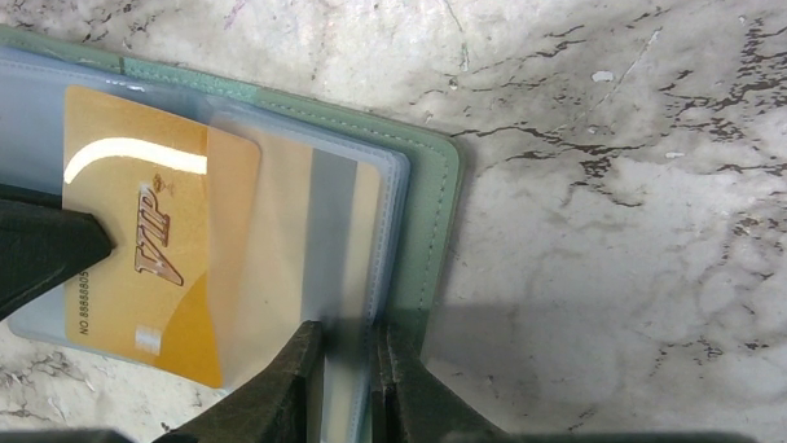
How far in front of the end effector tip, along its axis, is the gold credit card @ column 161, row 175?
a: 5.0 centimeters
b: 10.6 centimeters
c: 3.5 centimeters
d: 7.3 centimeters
c
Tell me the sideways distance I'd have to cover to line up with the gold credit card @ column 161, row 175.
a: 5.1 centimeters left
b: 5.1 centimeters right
a
